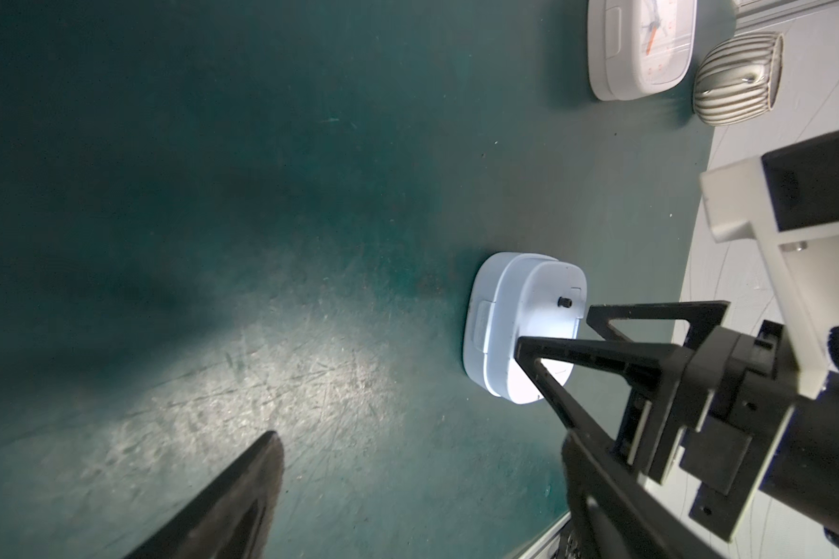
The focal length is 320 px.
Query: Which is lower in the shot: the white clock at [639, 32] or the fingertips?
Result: The fingertips are lower in the shot.
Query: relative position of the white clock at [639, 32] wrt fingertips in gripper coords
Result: Measured from the fingertips in the gripper frame, the white clock at [639, 32] lies 0.156 m to the right, 0.131 m up and 0.214 m forward.
